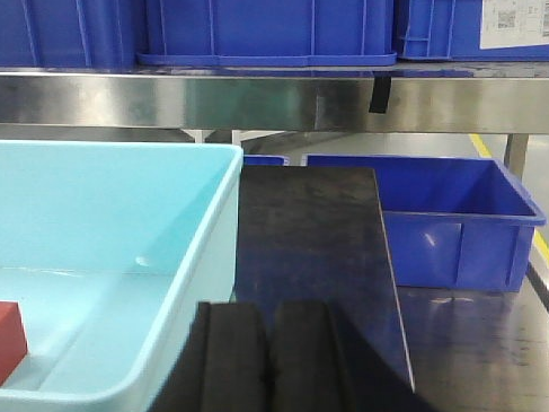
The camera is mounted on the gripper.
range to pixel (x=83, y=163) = 39 cm.
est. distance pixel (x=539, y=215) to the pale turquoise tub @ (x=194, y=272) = 98 cm.
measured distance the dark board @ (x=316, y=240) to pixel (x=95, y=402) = 31 cm.
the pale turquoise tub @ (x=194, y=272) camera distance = 25 cm.
